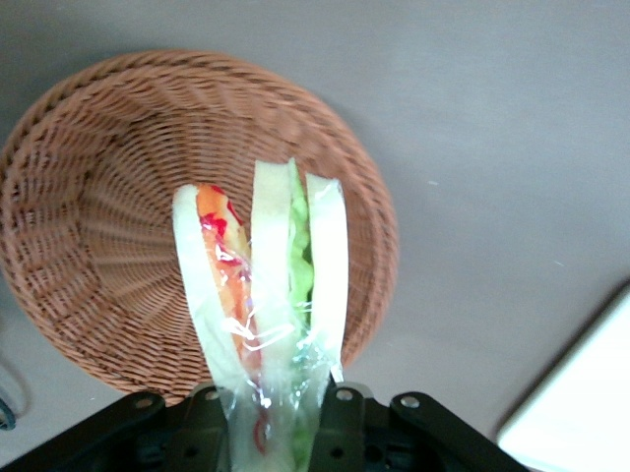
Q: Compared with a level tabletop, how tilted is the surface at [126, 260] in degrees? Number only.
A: 2
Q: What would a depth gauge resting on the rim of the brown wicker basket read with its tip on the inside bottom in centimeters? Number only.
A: 4.4
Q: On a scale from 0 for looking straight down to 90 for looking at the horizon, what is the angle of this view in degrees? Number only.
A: 23
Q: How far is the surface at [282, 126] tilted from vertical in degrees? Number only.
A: 32
